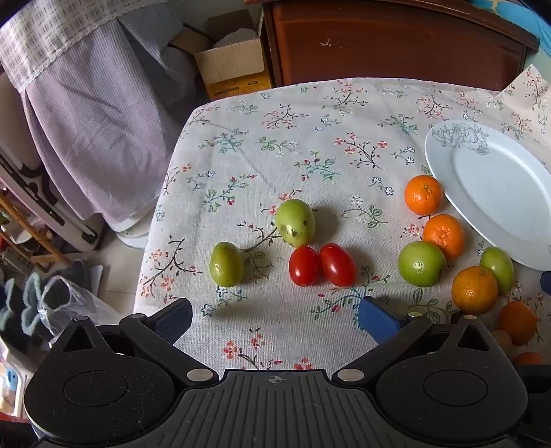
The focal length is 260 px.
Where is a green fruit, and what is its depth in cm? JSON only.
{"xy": [295, 222], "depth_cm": 16.9}
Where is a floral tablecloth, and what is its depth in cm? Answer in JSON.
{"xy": [310, 145], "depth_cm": 24.8}
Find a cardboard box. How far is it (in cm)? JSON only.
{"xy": [231, 65], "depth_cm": 38.9}
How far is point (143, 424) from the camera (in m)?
0.039
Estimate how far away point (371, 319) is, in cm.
12.1
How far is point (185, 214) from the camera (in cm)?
21.5
